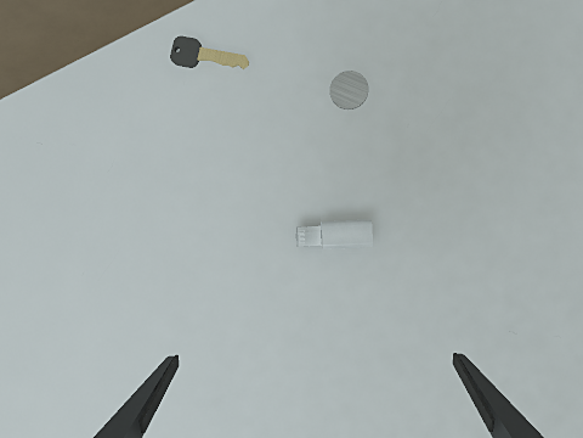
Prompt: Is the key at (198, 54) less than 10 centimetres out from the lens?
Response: No.

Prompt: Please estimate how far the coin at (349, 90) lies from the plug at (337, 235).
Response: 9 centimetres.

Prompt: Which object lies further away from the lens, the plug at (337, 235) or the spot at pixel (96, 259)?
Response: The spot at pixel (96, 259).

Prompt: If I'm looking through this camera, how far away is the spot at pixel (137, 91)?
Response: 27 centimetres.

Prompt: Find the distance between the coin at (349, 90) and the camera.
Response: 24 centimetres.

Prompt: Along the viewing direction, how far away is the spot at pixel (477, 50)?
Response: 23 centimetres.

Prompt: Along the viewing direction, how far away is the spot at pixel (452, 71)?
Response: 23 centimetres.

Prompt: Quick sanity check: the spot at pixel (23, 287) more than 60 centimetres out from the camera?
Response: No.

